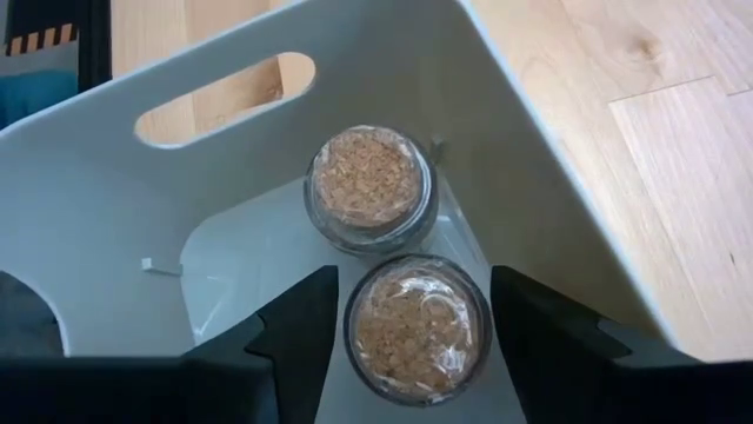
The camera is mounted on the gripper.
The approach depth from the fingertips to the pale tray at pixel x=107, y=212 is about 3 centimetres.
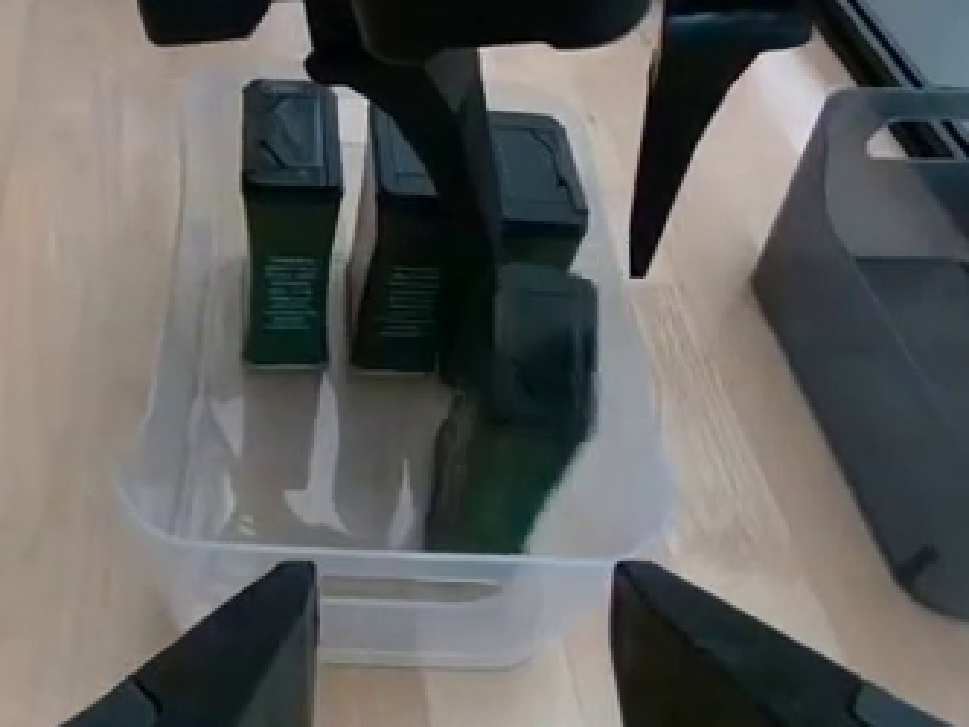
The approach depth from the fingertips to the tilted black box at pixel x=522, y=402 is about 13 centimetres.
